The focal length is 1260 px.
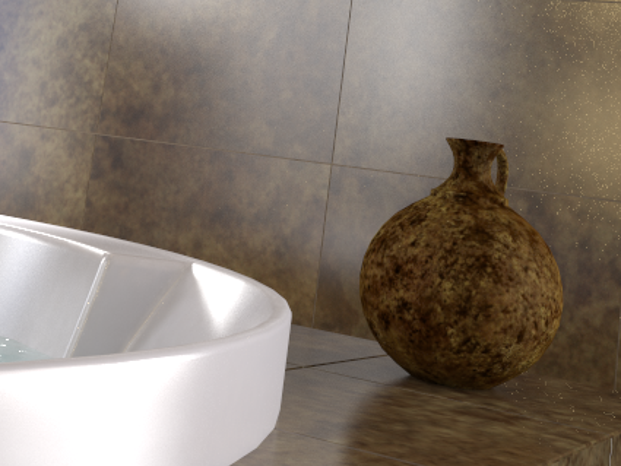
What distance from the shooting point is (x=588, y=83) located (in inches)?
91.9

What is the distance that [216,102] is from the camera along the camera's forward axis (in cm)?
269

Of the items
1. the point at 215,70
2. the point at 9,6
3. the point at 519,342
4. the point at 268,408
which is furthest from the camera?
the point at 9,6

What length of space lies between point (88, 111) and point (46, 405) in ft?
7.16

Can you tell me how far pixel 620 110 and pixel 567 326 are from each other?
39cm

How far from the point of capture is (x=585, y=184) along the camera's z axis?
7.67 feet

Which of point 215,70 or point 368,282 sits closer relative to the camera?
point 368,282

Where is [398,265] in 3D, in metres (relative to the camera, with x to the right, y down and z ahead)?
(0.10, 0.03, 1.43)

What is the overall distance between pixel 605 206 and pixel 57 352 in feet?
3.72

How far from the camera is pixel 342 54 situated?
2561 millimetres

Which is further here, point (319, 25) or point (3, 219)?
point (319, 25)

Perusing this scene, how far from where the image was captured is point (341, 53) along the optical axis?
2.56 meters

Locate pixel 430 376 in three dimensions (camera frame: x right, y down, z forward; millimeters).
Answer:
(130, 149, 1461)

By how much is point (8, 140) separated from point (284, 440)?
6.70 feet

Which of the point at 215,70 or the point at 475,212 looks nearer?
the point at 475,212

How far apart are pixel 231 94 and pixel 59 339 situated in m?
1.18

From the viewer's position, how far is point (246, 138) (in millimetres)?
2658

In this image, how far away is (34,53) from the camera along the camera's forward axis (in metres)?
2.92

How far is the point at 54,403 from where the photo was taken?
73cm

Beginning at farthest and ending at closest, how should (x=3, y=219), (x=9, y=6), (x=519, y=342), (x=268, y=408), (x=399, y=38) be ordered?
(x=9, y=6), (x=399, y=38), (x=3, y=219), (x=519, y=342), (x=268, y=408)

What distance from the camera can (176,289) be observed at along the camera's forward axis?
1.56 meters

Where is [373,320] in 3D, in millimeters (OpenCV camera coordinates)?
(69, 92, 1469)

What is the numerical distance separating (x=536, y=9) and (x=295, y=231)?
0.66 metres
